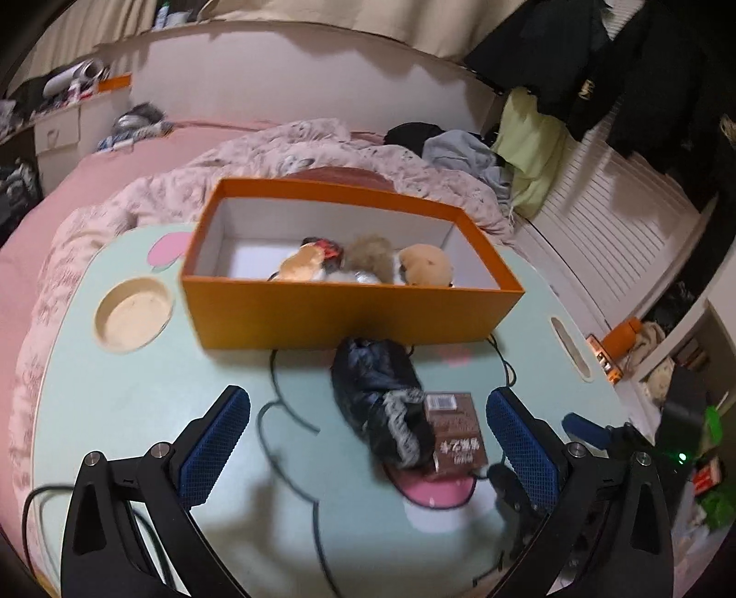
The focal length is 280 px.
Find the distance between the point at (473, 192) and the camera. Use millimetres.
About 966 millimetres from the camera.
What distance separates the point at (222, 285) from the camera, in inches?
5.2 inches.
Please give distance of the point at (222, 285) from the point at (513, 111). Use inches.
Roughly 47.4 inches.
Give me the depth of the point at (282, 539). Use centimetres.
Close to 10.8 centimetres.
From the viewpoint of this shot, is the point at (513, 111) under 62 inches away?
yep
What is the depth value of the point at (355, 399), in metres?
It's 0.148 metres away.
